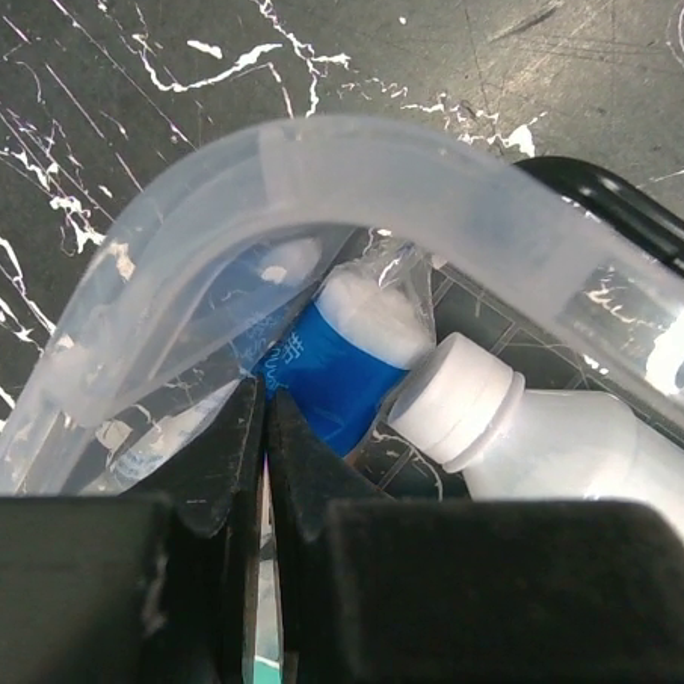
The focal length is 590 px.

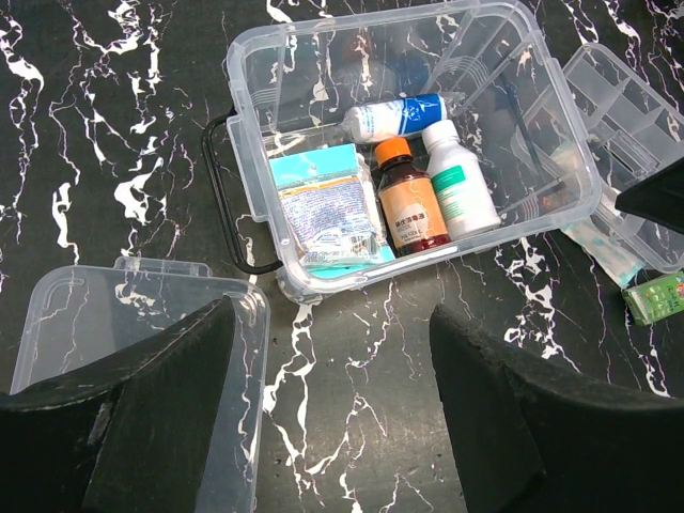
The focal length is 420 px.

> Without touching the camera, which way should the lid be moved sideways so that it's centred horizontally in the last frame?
Right.
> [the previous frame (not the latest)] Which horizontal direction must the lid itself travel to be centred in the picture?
Left.
